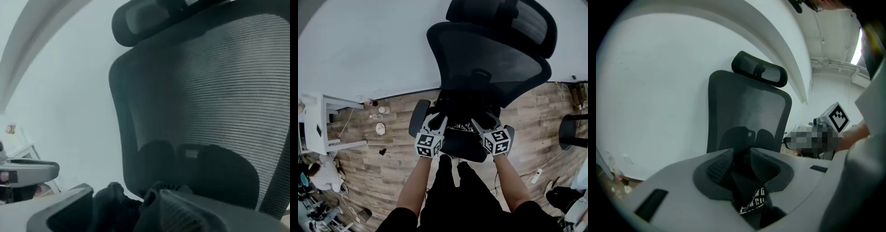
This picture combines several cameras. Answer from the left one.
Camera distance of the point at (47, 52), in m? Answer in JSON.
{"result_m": 0.462}
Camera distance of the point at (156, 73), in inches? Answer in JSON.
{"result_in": 11.0}
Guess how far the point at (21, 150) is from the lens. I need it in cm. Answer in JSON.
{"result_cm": 70.4}
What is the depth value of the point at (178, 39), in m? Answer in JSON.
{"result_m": 0.238}
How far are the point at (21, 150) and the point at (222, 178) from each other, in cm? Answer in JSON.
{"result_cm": 143.1}
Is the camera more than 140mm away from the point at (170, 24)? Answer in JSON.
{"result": true}
